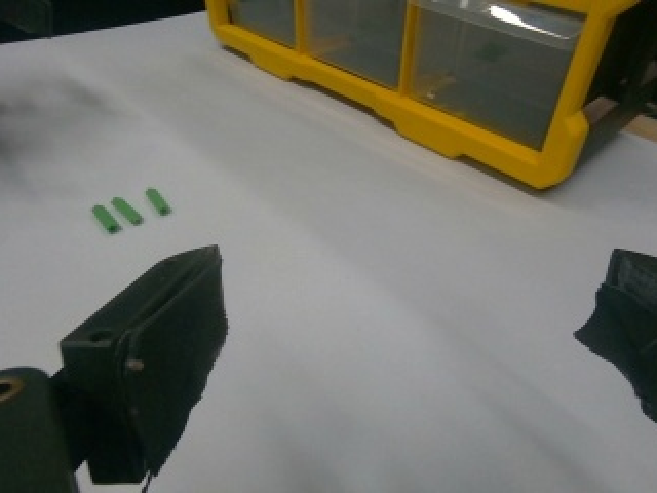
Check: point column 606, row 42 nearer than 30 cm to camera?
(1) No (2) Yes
2

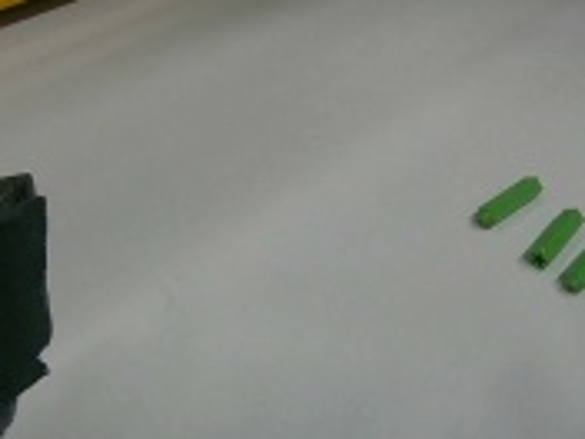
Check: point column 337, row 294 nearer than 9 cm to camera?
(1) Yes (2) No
2

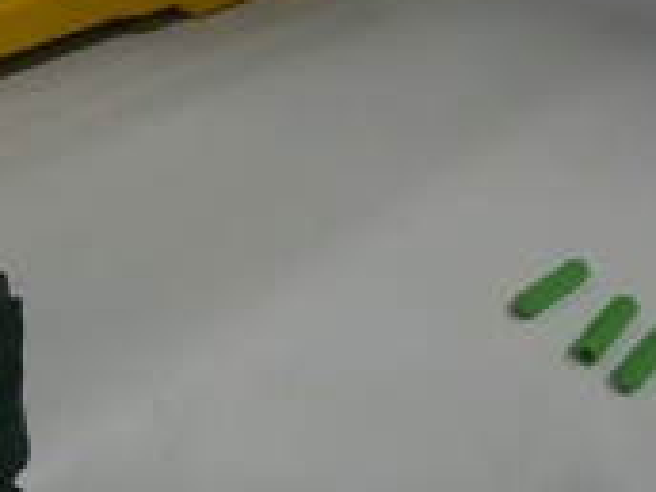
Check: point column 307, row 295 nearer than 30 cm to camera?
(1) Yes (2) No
1

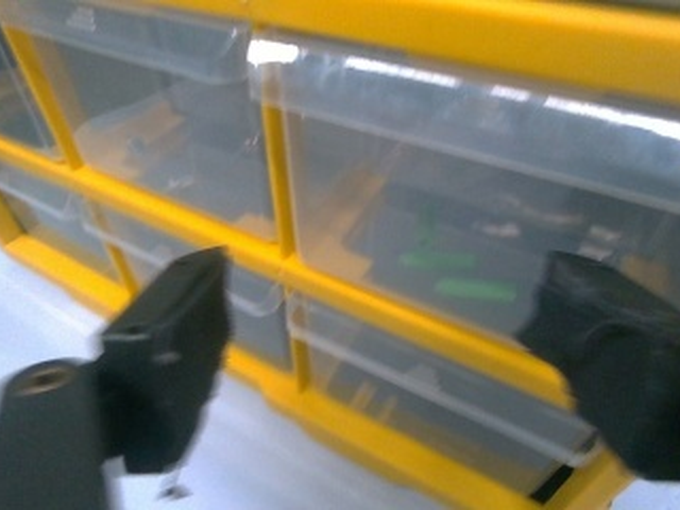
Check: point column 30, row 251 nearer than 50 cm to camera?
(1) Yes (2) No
1

